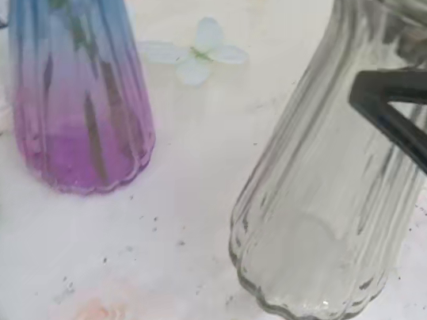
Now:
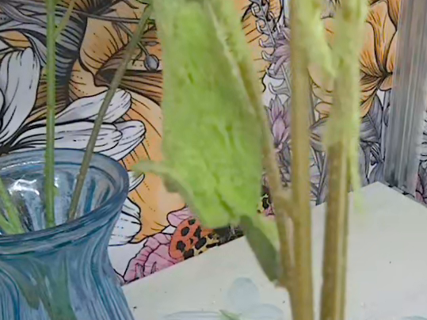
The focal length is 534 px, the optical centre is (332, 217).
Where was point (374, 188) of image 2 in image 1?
out of view
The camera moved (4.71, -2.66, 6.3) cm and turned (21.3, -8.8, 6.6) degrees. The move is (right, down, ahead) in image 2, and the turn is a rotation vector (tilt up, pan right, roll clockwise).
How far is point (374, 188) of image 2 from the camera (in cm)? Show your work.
Match in image 1: out of view, so can't triangulate
Estimated depth ≈ 79.6 cm
